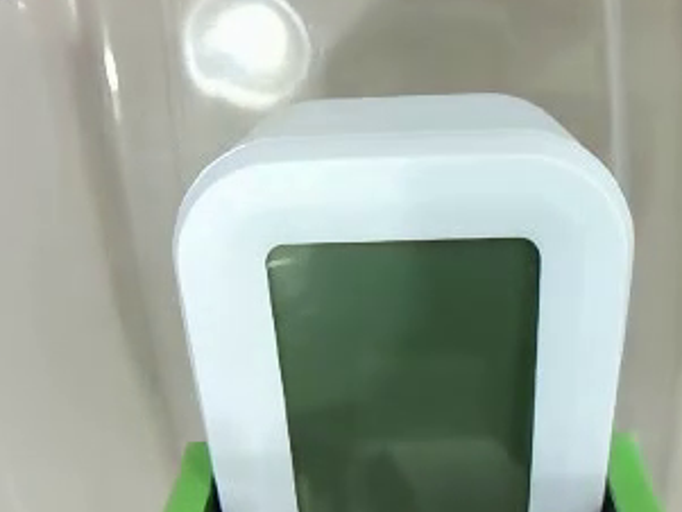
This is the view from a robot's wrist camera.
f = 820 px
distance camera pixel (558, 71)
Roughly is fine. 20 cm.
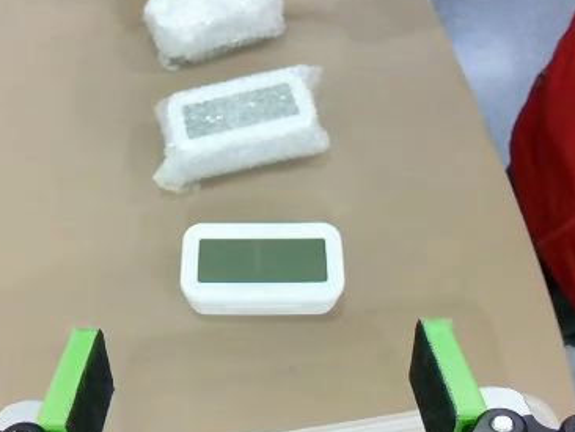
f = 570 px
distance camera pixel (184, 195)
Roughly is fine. 55 cm.
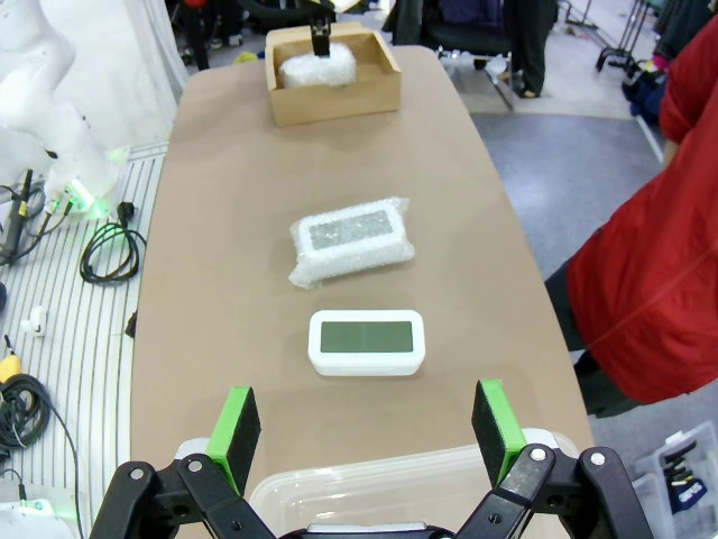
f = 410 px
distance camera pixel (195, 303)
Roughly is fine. 55 cm.
